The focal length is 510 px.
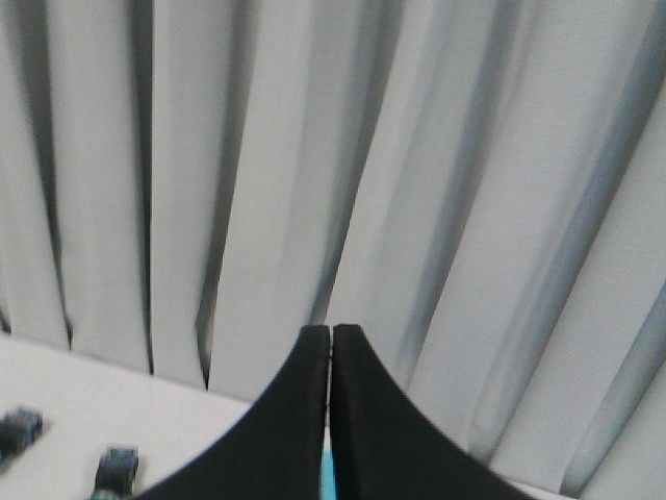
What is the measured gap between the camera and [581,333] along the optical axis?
0.53 m

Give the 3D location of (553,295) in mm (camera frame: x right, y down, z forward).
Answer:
(238, 61, 550)

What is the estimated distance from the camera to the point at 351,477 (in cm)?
6.8

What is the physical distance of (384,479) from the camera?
0.06m

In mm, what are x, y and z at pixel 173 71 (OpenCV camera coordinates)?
(-148, -157, 488)

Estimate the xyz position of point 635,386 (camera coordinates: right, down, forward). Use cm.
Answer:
(33.4, 16.3, 56.4)

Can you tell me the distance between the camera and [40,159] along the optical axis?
585 millimetres

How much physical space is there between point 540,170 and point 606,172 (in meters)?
0.08

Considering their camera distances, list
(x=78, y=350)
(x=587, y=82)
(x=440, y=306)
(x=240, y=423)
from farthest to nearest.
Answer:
1. (x=78, y=350)
2. (x=440, y=306)
3. (x=587, y=82)
4. (x=240, y=423)

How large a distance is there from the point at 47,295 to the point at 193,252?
0.23m

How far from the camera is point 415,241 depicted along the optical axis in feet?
1.77

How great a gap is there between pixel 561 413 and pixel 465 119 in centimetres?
33.8

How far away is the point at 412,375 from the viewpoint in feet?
2.09

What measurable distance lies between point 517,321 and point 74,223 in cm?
51.8

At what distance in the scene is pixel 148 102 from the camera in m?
0.54

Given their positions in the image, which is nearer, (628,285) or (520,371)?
(628,285)

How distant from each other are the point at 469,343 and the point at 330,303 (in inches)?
6.24

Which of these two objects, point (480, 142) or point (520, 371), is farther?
point (520, 371)

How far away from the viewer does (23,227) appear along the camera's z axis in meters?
0.61

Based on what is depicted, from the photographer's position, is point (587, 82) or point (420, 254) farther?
point (420, 254)

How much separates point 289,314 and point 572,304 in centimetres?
30.2

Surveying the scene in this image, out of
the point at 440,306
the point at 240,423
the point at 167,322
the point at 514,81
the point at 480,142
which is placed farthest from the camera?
the point at 167,322

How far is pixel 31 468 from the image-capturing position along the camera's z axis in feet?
1.77
